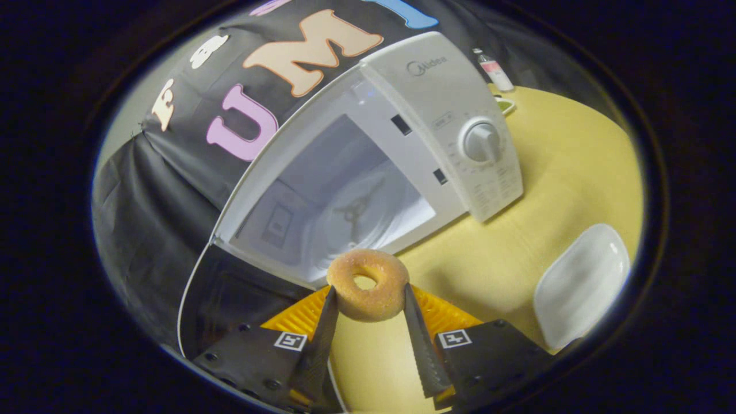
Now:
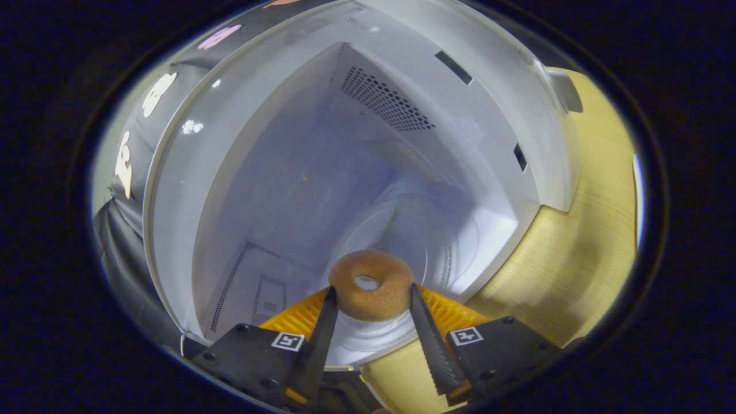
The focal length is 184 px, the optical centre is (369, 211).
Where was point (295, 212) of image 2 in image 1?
[315, 163]
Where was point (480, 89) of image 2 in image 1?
[417, 136]
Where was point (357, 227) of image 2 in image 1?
[355, 183]
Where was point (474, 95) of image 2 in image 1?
[410, 139]
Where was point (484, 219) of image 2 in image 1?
[422, 203]
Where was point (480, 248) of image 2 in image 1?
[410, 218]
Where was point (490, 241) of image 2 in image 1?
[417, 216]
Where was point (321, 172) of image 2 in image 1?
[342, 139]
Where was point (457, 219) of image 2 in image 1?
[410, 197]
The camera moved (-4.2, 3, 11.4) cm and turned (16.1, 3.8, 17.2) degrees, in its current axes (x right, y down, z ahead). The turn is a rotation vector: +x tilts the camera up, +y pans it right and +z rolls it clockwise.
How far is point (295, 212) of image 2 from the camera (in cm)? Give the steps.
Match in image 1: (315, 163)
Lens distortion: too large to triangulate
Depth ≈ 29.1 cm
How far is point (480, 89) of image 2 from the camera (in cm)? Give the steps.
Match in image 1: (417, 136)
Lens distortion: too large to triangulate
Depth ≈ 6.2 cm
